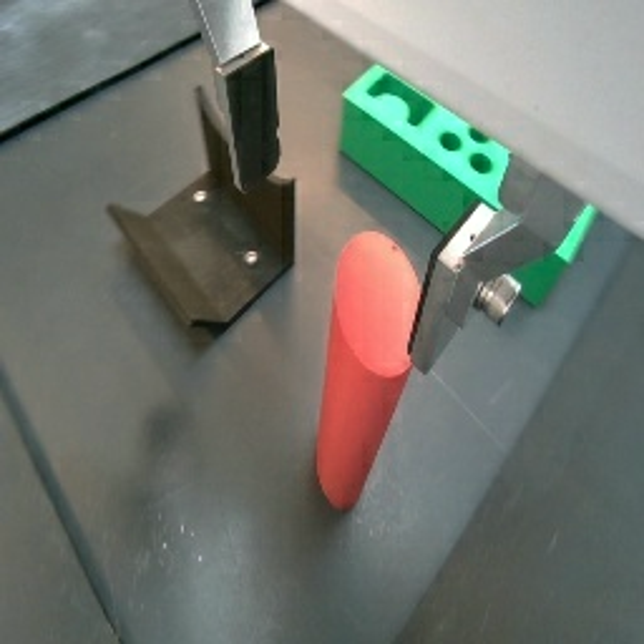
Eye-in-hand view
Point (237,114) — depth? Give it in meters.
0.130 m
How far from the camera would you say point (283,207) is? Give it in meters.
0.306 m
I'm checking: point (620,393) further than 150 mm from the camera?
Yes
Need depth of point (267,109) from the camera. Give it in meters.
0.135 m
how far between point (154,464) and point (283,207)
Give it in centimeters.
17.0 cm
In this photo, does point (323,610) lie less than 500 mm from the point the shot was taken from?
Yes
